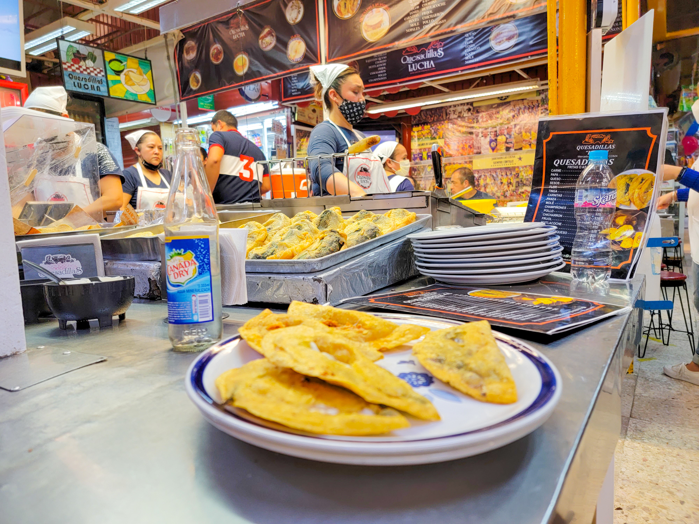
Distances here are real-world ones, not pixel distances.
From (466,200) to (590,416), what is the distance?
529 centimetres

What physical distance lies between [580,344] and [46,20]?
846 centimetres

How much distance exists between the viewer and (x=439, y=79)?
632 centimetres

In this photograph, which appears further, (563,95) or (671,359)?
(671,359)

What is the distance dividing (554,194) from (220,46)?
526cm

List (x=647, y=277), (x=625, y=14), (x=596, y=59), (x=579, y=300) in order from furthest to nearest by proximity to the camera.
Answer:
(x=647, y=277) → (x=625, y=14) → (x=596, y=59) → (x=579, y=300)

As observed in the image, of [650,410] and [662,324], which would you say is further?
[662,324]

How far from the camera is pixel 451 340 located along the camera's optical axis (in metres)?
0.61

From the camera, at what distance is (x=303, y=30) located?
4883 millimetres

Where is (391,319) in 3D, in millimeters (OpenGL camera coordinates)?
(82, -112, -840)

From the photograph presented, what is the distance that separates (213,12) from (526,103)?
5.36m

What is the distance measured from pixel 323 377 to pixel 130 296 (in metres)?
0.89

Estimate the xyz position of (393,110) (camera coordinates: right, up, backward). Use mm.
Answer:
(850, 2913, -8375)

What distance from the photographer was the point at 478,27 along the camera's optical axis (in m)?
3.92

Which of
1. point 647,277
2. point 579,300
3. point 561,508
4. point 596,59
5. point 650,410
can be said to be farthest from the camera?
point 647,277

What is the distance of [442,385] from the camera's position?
1.79 feet

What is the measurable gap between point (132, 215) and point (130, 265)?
0.98 m

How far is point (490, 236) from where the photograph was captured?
1303mm

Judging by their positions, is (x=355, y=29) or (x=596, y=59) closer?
(x=596, y=59)

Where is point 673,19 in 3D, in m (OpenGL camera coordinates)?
(3.50, 2.62, -4.70)

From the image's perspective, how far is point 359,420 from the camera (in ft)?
1.31

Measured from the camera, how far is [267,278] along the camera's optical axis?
119 cm

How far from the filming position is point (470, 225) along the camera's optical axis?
94.3 inches
